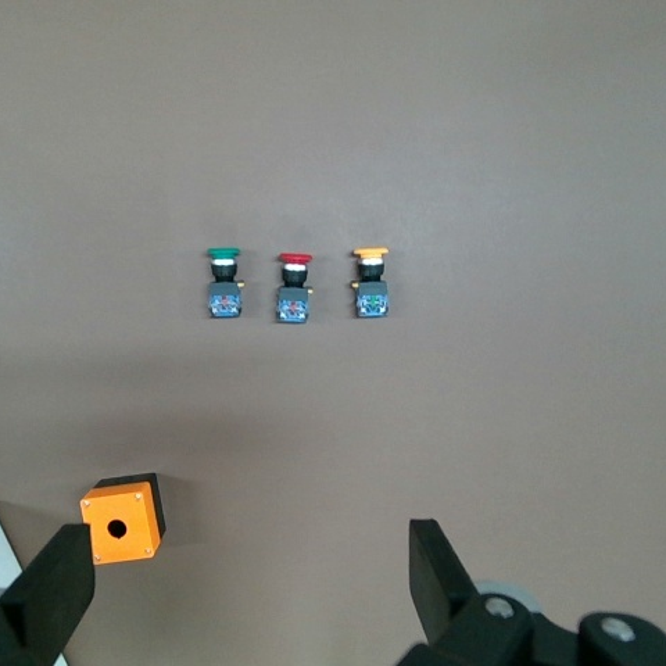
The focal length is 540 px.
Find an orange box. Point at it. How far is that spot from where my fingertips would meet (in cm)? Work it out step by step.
Where the fingertips would meet: at (251, 530), depth ≈ 16.4 cm
Orange box: at (121, 509), depth ≈ 60.7 cm
Ahead = object depth - fingertip depth = 60.7 - 16.4 = 44.3 cm
Right of the fingertips ≈ -17.6 cm
Down from the fingertips ≈ 13.9 cm
Distance = √(ahead² + right² + down²) = √(44.3² + (-17.6)² + 13.9²) = 49.7 cm
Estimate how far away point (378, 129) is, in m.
0.606
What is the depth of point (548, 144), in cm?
60.5
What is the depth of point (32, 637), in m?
0.116
